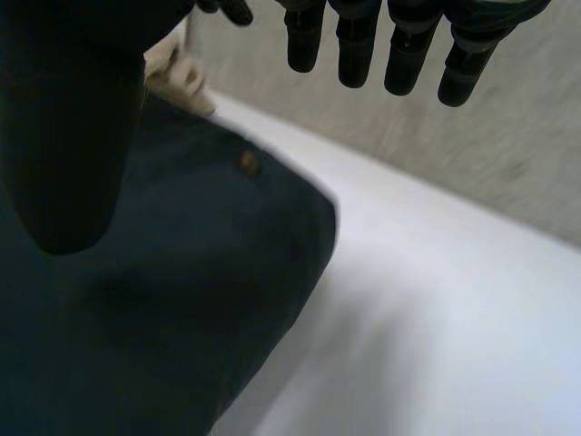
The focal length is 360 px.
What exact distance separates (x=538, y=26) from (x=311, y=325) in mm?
519

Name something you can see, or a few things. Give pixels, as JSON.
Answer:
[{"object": "small brown button", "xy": [247, 163]}]

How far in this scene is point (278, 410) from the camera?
18.0cm

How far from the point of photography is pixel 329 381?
20.2cm

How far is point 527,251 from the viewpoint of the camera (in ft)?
1.472

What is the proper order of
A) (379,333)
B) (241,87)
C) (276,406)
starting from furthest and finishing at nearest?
(241,87) > (379,333) > (276,406)

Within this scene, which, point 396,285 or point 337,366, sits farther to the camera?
point 396,285

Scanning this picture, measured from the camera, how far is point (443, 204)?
1.736 ft

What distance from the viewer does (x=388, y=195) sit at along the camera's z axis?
50.4 centimetres

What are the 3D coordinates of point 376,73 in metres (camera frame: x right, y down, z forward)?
(0.156, -0.249, 0.626)

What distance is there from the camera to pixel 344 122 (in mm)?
687

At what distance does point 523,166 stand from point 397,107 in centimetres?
21.7

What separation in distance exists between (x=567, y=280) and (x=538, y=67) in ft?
0.958

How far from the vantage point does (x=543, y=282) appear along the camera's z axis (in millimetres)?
377

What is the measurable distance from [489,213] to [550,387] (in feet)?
1.198

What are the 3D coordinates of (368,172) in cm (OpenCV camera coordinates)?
(13.2, -7.0, 58.7)

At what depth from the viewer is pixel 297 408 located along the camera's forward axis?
0.183 metres

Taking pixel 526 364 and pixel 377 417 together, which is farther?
pixel 526 364
